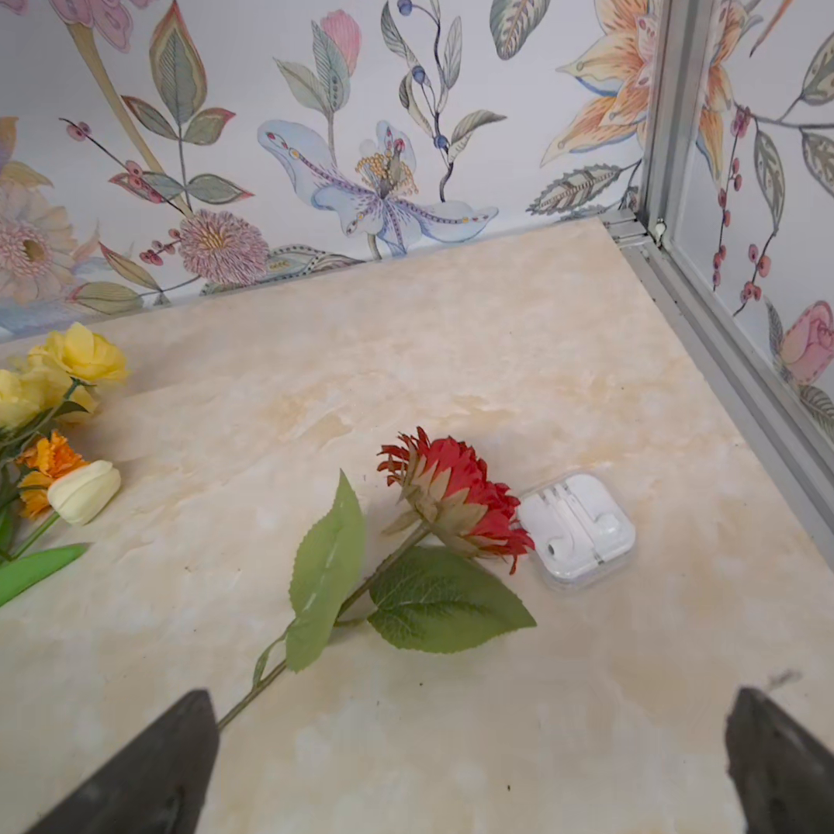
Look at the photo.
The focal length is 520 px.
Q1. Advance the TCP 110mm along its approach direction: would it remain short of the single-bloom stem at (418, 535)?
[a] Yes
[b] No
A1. [a]

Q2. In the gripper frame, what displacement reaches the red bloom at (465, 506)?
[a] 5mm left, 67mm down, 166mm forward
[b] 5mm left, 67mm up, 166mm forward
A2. [a]

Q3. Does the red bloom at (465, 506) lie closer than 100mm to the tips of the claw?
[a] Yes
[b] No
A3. [b]

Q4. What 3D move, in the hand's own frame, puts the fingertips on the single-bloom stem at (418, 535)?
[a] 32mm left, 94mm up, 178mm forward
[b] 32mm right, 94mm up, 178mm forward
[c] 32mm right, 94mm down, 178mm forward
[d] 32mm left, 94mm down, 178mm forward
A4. [d]

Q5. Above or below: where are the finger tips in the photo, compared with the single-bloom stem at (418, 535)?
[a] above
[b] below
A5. [b]

